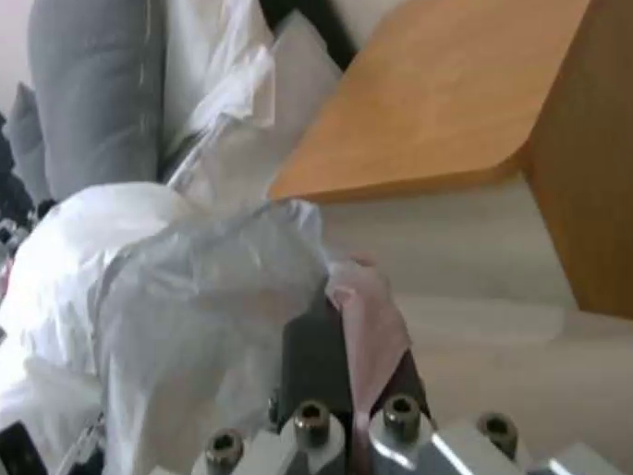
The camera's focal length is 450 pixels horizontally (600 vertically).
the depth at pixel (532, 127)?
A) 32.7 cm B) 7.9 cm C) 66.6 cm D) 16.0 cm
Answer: A) 32.7 cm
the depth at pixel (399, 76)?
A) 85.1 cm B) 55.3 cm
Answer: B) 55.3 cm
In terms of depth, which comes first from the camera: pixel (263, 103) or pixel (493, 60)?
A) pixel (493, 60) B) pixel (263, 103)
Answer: A) pixel (493, 60)
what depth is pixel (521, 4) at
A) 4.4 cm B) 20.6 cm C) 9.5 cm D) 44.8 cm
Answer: D) 44.8 cm
